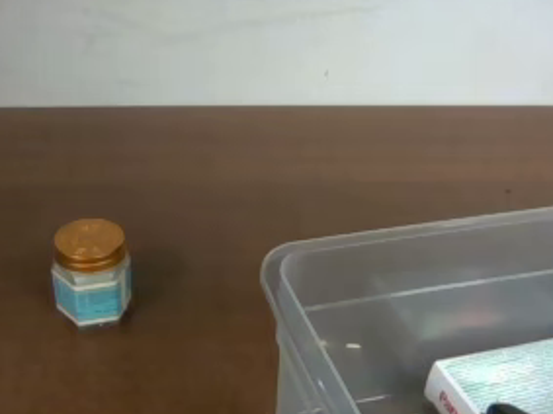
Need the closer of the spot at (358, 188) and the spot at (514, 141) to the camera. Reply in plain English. Looks like the spot at (358, 188).
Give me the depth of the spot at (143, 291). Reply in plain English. Somewhere near 37.7 centimeters.
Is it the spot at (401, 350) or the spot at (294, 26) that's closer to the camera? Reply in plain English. The spot at (401, 350) is nearer.
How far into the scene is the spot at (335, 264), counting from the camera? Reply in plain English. The camera is 28.3 centimeters from the spot at (335, 264).
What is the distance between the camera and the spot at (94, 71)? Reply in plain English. Estimated at 58.4 centimeters.
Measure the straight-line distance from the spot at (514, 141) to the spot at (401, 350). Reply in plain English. Estimated: 32.2 centimeters.
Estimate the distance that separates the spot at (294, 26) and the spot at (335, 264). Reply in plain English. Around 36.3 centimeters.
